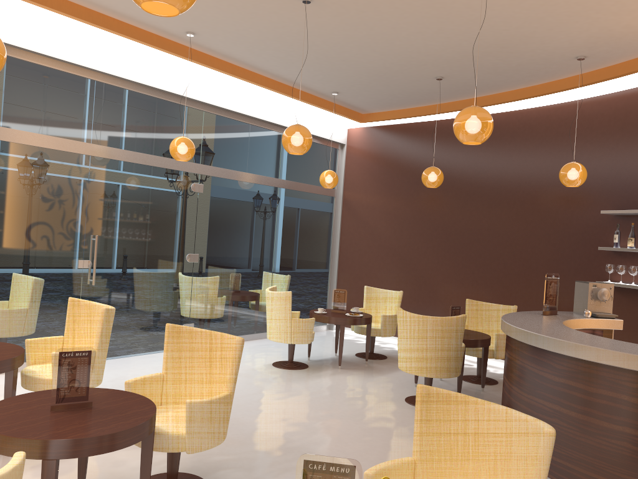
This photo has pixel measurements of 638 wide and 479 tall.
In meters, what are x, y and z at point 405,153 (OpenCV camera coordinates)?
(1.50, -1.48, 9.57)

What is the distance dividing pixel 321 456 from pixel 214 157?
6.78 metres

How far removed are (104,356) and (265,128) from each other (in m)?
5.15

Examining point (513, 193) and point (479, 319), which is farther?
point (513, 193)

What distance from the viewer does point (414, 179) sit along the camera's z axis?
9440 millimetres

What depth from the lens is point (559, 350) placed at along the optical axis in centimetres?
391

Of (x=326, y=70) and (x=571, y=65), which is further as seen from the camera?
(x=326, y=70)

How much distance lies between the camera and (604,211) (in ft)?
22.1

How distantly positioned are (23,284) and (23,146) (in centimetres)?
150

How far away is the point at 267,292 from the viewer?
7.13m

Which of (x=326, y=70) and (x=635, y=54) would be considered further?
(x=326, y=70)

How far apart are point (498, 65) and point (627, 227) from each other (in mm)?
2531

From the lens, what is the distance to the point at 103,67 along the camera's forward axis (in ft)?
21.6

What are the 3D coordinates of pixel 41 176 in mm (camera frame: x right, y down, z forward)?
(-3104, -700, 6178)

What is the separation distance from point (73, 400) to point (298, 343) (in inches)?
163

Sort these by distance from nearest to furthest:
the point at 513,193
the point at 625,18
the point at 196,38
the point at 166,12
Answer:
the point at 166,12
the point at 625,18
the point at 196,38
the point at 513,193

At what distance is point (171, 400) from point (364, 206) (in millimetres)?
6696

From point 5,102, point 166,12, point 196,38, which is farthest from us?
point 196,38

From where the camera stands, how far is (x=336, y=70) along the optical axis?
24.8ft

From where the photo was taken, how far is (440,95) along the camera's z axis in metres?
8.40

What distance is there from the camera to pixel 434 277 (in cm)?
909

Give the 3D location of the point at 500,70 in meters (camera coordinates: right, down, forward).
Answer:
(2.32, -2.16, 7.05)

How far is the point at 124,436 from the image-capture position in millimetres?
2744
